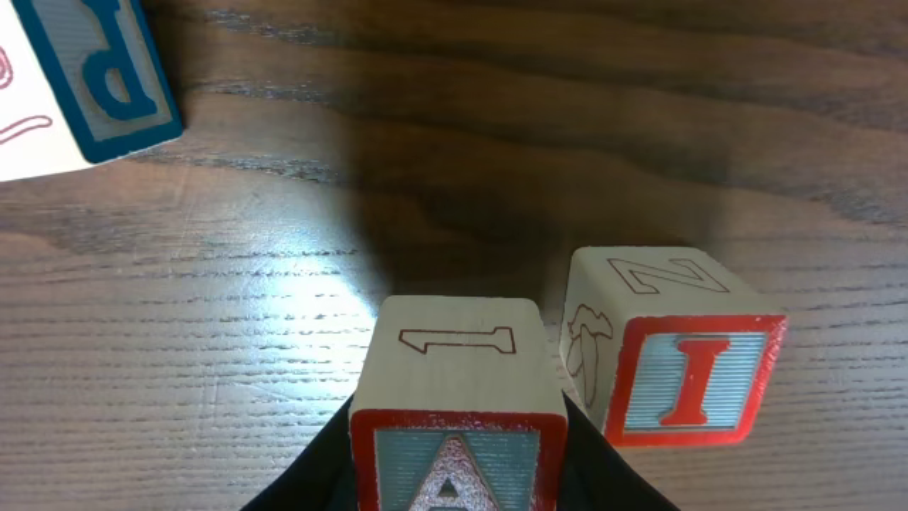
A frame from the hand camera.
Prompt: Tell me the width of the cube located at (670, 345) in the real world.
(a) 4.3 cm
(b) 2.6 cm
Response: (a)

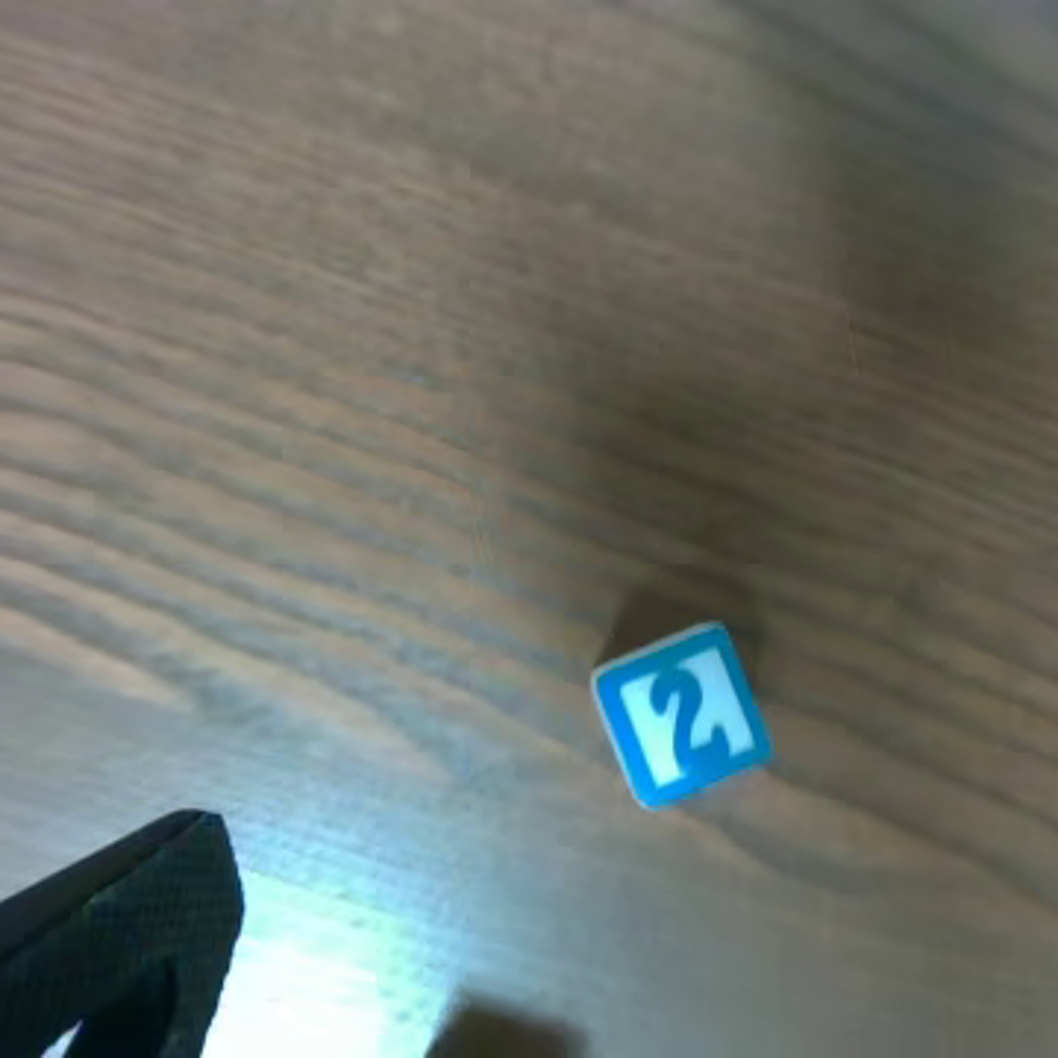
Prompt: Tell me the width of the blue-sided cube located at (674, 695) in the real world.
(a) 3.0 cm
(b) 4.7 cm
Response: (a)

